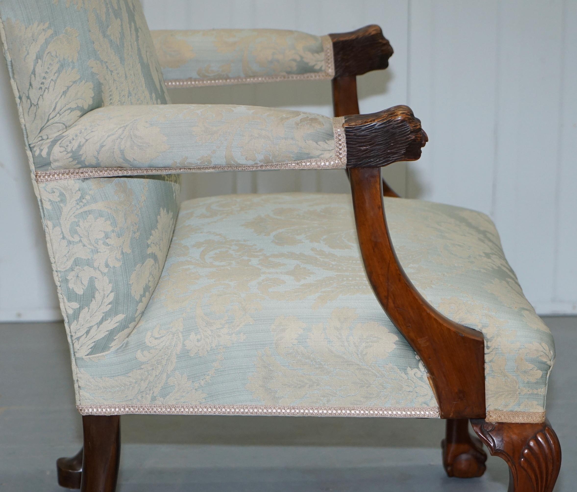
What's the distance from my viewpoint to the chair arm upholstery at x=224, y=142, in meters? It's roughly 1.187 m from the lens.
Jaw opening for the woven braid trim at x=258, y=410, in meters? About 0.012 m across.
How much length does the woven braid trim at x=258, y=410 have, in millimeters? I'd put the woven braid trim at x=258, y=410 at 485 mm.
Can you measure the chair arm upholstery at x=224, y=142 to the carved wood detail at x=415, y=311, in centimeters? It comes to 32.6 cm.
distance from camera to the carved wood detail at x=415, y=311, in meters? Looks like 1.233 m.
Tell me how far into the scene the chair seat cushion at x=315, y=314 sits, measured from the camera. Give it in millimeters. Maybe 1262 mm.
